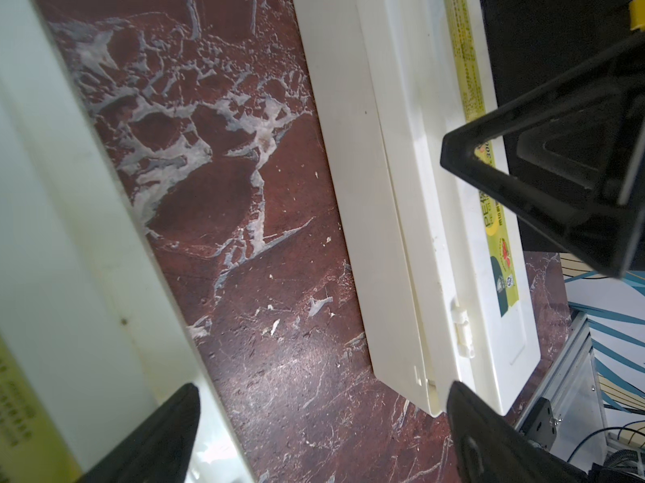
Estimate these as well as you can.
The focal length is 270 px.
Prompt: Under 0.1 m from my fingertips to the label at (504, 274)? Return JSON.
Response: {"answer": false}

